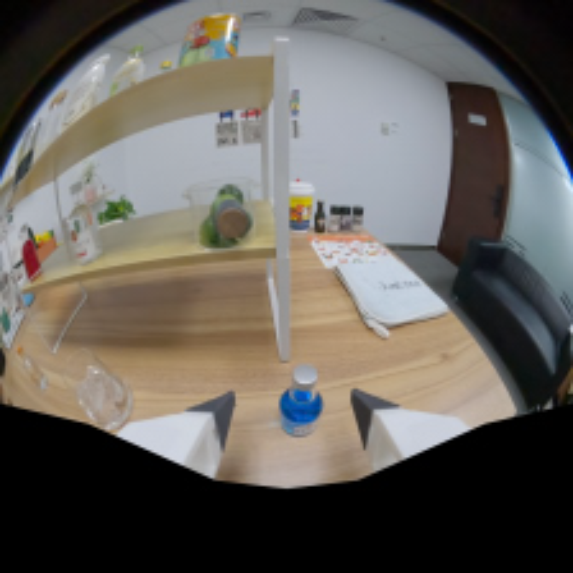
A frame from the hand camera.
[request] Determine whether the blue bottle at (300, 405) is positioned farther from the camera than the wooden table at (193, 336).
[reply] No
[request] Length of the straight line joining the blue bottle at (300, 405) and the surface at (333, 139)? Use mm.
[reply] 2104 mm
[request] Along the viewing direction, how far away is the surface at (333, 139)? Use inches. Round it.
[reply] 65 in
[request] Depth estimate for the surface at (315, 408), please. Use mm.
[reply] 175 mm
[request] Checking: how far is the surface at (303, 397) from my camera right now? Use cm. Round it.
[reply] 17 cm
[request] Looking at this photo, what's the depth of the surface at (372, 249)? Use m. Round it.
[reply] 0.58 m
